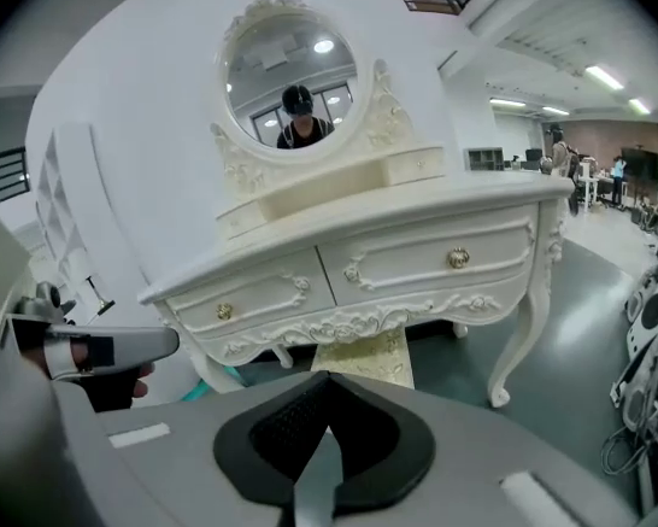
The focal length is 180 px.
Camera-wise, the spot at pixel <480, 339> or the spot at pixel <376, 130>, which is closer? the spot at pixel <376, 130>
More than 0.29 metres between the camera and the spot at pixel <282, 144>? (yes/no) yes
Which one's nearer, the spot at pixel <409, 233> or the spot at pixel <195, 186>? the spot at pixel <409, 233>
how far away is the spot at pixel <209, 304> from the camera in this shot 0.309 metres
Find the distance between the spot at pixel <435, 147> and the camera. 0.397 metres
